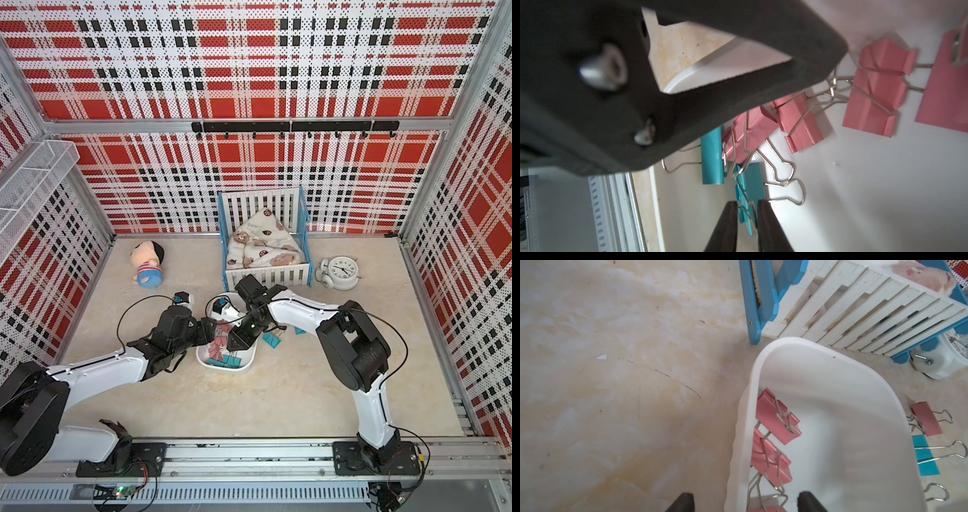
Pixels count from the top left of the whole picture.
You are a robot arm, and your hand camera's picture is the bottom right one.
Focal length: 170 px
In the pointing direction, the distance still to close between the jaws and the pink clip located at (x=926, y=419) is 18.0 centimetres.
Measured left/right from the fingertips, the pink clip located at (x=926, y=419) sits 29.9 centimetres to the right.
